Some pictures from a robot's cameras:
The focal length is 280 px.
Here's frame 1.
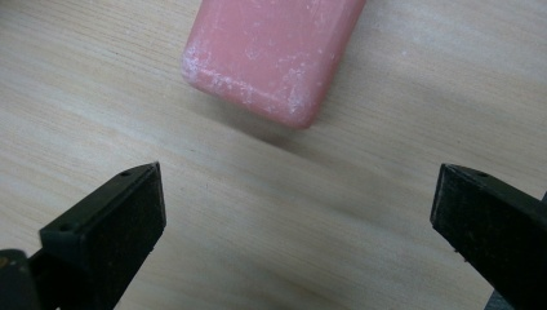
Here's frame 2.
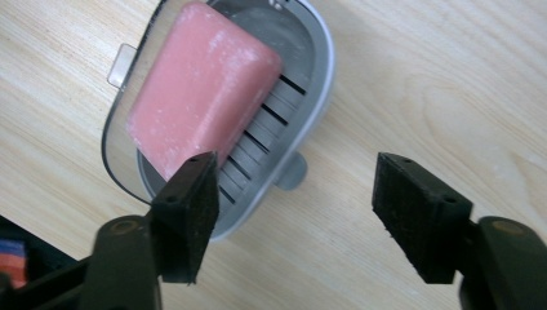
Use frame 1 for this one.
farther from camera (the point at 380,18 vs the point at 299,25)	The point at 380,18
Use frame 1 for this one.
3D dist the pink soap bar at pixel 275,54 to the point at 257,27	1 centimetre
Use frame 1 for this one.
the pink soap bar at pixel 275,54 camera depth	9 centimetres
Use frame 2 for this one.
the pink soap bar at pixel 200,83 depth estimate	15 centimetres
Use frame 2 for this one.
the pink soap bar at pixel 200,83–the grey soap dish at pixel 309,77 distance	6 centimetres
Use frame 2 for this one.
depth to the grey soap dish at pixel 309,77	15 centimetres
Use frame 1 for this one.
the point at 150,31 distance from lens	13 centimetres
